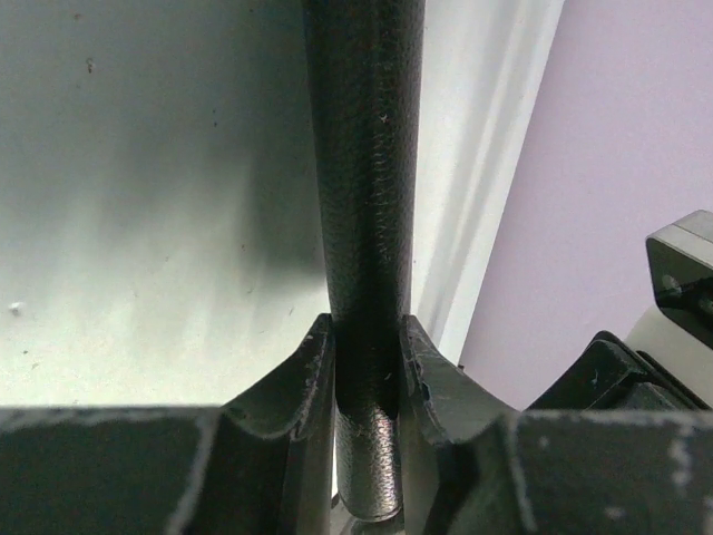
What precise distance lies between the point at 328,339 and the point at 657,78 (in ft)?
2.494

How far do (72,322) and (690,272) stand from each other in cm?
19.0

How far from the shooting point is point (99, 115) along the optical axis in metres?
0.108

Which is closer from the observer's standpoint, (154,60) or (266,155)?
(154,60)

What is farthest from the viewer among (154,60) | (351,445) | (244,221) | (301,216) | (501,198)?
(501,198)

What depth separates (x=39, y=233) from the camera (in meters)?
0.104

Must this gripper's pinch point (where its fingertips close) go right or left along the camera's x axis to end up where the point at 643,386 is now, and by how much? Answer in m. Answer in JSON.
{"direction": "right", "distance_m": 0.098}

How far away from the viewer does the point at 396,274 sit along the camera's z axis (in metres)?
0.121

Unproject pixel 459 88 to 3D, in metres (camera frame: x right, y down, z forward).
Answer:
(0.075, -0.130, 0.344)

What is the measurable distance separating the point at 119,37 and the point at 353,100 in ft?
0.179

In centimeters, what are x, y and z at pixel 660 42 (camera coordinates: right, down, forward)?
(43.7, -32.3, 66.5)

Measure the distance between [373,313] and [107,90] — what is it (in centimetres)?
8.0

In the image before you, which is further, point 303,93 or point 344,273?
point 303,93

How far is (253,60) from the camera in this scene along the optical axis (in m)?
0.146

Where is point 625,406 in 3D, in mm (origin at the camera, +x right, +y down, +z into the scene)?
(98, 51, 170)

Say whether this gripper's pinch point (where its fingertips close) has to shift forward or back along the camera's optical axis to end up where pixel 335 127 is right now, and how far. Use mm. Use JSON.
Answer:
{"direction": "back", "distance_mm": 46}

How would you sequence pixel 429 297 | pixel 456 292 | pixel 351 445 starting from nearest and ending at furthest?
pixel 351 445, pixel 429 297, pixel 456 292

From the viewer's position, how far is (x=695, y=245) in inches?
6.30

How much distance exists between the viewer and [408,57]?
0.099m

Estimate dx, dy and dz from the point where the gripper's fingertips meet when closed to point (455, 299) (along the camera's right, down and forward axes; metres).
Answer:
(0.113, 0.019, 0.418)

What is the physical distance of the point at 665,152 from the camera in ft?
2.178

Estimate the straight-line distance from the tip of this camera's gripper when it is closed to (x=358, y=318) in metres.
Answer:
0.027

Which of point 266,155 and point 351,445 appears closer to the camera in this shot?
point 351,445

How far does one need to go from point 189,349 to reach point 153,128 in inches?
2.83

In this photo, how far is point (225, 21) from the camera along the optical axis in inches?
5.22

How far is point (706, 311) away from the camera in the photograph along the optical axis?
16.2cm

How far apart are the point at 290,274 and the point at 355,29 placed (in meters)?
0.125
